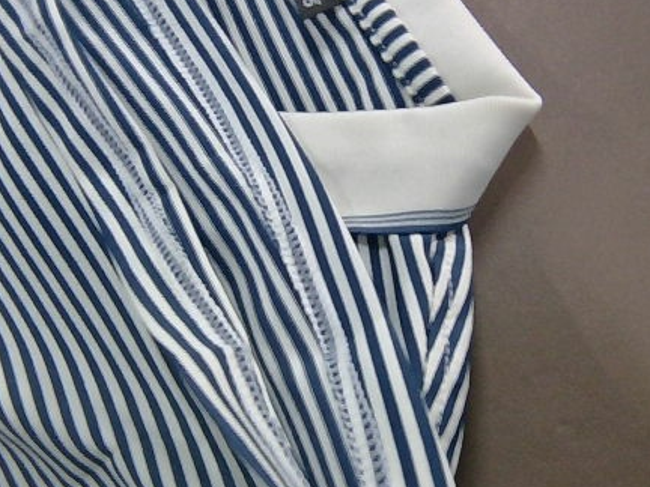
### Between the spot at (17, 12) and the collar at pixel (405, 161), how far is it (inches)? Don't guess: give can't see it if it isn't shown.
approx. 5.9 inches

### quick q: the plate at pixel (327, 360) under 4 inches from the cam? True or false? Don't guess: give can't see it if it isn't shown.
can't see it

### depth from camera for the spot at (566, 187)
I need it in inches.
approx. 8.2 inches

